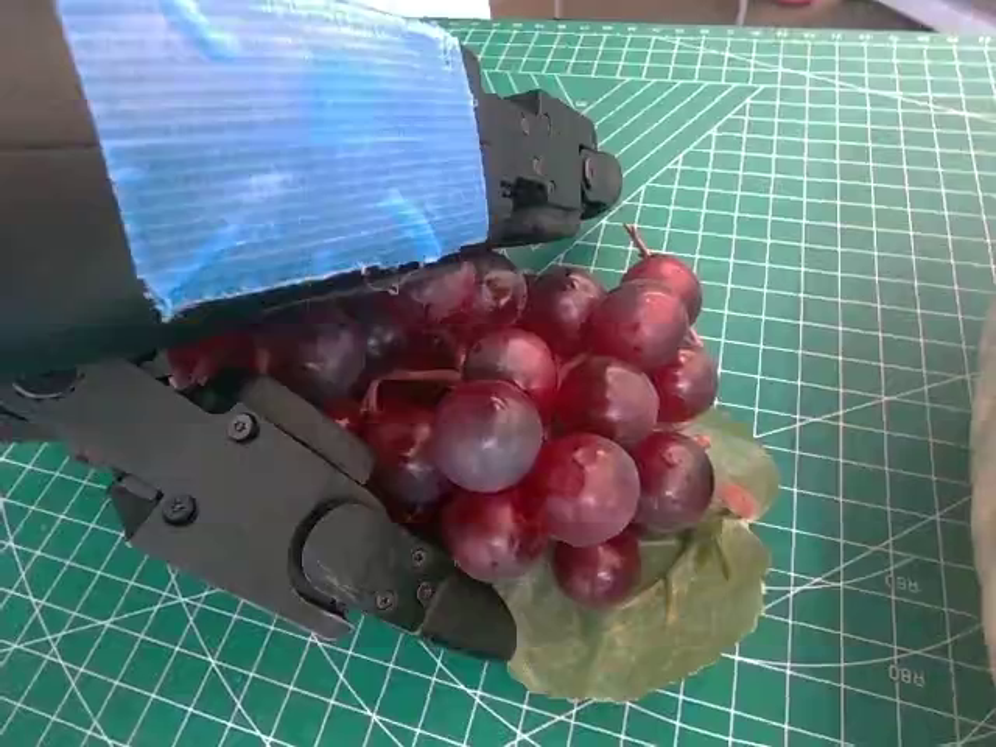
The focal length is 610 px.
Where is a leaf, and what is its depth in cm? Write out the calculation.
Pixel: (687, 615)
Opposite edges: (519, 647), (761, 590)
Size in pixels = √((761 - 519)² + (647 - 590)²) = 249 px
Actual size ≈ 4.7 cm
Depth = focal length × actual size / size in pixels = 610 × 4.7 / 249 = 11.5 cm
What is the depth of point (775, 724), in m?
0.11
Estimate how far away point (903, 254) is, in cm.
16.2
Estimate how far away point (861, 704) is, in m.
0.11
